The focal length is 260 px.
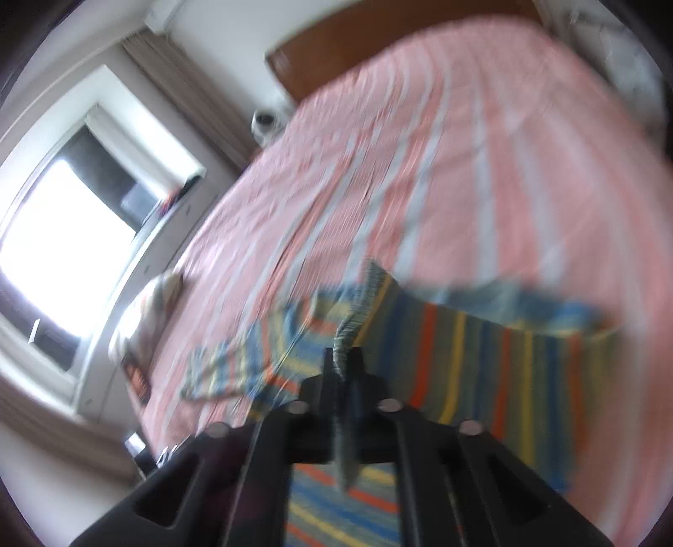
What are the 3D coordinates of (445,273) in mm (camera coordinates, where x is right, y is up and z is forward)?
(116, 17, 269)

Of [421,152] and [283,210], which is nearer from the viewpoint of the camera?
[421,152]

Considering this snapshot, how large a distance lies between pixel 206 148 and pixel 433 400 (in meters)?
2.503

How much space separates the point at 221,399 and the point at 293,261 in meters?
0.252

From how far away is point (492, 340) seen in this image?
19.3 cm

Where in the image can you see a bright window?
[63,244]

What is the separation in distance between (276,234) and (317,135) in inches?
22.38

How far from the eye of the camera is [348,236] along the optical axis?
390mm

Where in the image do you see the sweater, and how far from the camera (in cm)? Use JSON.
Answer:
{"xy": [462, 358], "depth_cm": 19.2}

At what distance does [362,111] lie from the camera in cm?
79.6

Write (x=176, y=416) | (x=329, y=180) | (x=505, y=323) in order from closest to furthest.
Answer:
(x=505, y=323) < (x=176, y=416) < (x=329, y=180)

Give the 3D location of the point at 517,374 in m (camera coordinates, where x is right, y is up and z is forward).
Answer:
(0.145, -0.070, 0.165)

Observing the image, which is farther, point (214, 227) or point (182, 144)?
point (182, 144)

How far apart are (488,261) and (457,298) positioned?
0.190 ft

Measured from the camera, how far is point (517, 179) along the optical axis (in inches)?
11.02

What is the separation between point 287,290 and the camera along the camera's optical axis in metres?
0.390

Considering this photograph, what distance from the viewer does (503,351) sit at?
0.598 ft

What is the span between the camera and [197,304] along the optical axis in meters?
0.555

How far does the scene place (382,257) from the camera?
33.0 cm
